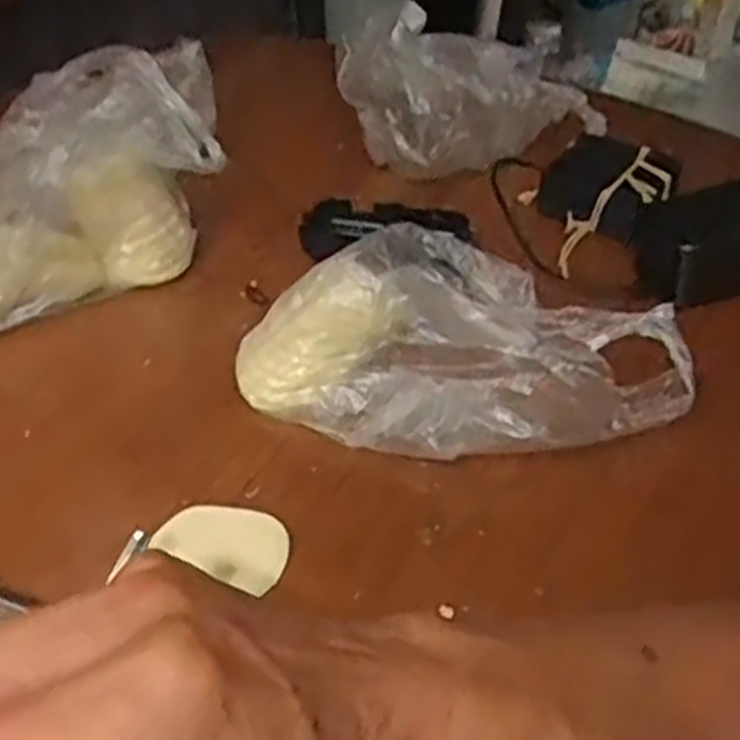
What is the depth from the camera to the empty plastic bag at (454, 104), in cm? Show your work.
Opposite edges: (334, 56), (606, 128)
Real size parallel to the image plane: about 20.8 cm
Size in pixels = sqrt((606 - 334)^2 + (128 - 56)^2) = 281 px
Focal length: about 940 px
Depth = focal length * real size / size in pixels = 940 * 20.8 / 281 = 69.6 cm
